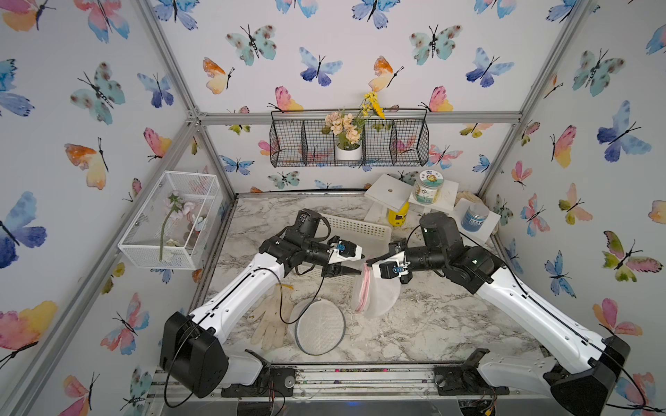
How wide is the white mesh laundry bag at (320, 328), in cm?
15.6
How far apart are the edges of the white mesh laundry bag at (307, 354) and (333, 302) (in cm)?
16.2
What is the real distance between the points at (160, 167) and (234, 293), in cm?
53.4
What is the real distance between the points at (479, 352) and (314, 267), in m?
0.49
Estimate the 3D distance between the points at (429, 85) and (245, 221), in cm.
90.1
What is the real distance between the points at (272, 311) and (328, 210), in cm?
49.4
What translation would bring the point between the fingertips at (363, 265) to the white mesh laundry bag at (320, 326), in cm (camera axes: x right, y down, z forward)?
-12.3, 20.8, 10.4
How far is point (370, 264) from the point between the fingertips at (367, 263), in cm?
1.7
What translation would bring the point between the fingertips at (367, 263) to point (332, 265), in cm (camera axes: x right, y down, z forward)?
-8.8, 0.0, -2.4
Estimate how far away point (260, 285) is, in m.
0.50
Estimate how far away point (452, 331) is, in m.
0.85
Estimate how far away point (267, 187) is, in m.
1.25
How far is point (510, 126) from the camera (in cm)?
99.0
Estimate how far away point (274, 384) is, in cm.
74.4
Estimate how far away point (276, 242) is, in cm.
57.4
